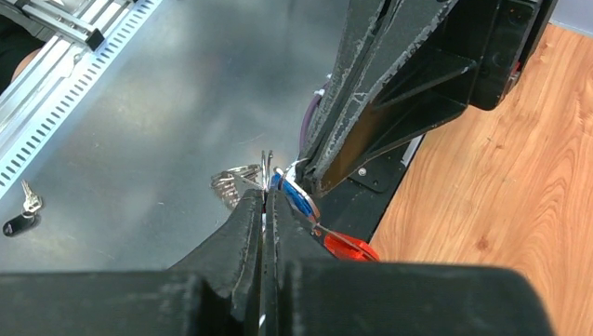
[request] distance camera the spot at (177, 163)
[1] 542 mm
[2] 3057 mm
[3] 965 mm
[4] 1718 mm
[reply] 1
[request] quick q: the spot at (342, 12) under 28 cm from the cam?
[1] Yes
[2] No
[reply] 2
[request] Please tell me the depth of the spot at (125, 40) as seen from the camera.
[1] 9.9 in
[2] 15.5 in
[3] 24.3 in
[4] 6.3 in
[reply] 3
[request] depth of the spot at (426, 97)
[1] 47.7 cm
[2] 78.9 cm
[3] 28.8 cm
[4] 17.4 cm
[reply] 4
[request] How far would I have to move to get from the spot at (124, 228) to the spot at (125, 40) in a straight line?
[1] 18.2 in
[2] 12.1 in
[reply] 2
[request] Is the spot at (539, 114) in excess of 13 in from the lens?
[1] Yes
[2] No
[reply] 1
